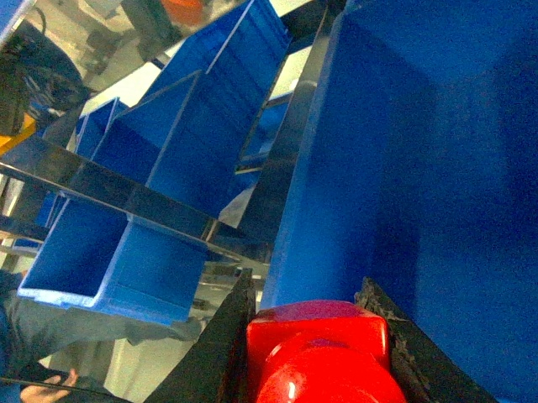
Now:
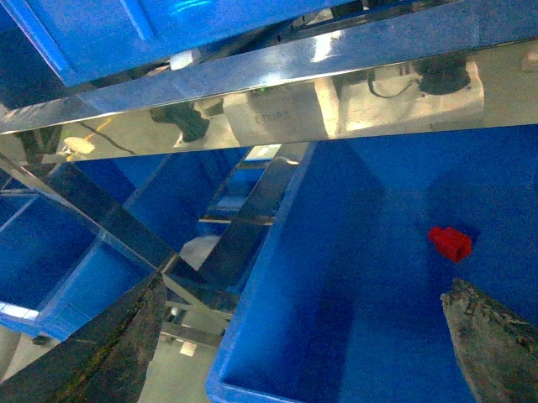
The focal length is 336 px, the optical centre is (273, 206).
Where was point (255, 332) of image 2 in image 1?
[299, 289]
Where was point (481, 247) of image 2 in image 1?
out of view
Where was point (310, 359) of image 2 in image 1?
hidden
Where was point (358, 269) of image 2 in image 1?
[416, 190]
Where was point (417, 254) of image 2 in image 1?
[490, 156]
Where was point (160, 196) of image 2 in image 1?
[183, 156]
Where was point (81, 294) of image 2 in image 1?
[128, 273]
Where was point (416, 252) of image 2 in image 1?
[488, 153]
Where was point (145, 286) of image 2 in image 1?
on the gripper
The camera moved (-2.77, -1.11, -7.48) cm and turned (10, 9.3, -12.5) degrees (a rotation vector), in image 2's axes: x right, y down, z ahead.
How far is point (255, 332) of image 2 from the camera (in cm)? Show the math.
Same point in image 1: (299, 289)
Lens distortion: small
Corrected for the turn = (299, 289) rotated by (-10, -9.3, 12.5) degrees = (218, 353)
Disparity in x = 218 − 255 = -37 px
Pixels from centre = 218 − 273 = -55 px
Depth = (focal length × move right − pixels from centre × move ahead) ÷ disparity = (336 × (-2.77) − (-55) × (-7.48)) ÷ (-37) = (-930.72 − 411.4) ÷ (-37) = -1342.12 ÷ (-37) = 36.3 cm
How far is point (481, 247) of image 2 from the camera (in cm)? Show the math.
Same point in image 1: out of view, so can't triangulate
Depth by eye ≈ 50.3 cm
